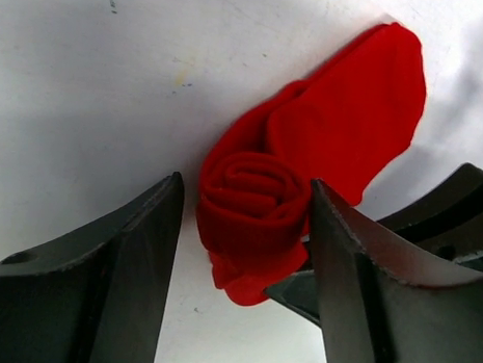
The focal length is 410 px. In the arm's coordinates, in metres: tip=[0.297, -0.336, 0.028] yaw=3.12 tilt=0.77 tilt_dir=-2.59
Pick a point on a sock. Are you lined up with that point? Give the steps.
Sock: pixel (255, 191)
Going straight down, the gripper lands at: (243, 185)
Offset right in the picture ~ -0.001 m
Offset up in the picture ~ 0.002 m
Picture right, in the arm's axes = (cos(yaw), sin(yaw)) = (cos(3.12), sin(3.12)) = (-1.000, 0.022)
Picture up, in the arm's axes = (-sin(yaw), cos(yaw)) = (-0.022, -1.000)
Move = offset right * picture right + offset up * picture up = -0.001 * (-1.000, 0.022) + 0.002 * (-0.022, -1.000) = (0.001, -0.002) m
New position = tip + move = (0.297, -0.336) + (0.001, -0.002) = (0.298, -0.338) m
Distance to move = sqrt(0.001**2 + (-0.002)**2) = 0.002 m
Lined up (within 0.02 m)? 0.002 < 0.02, so yes
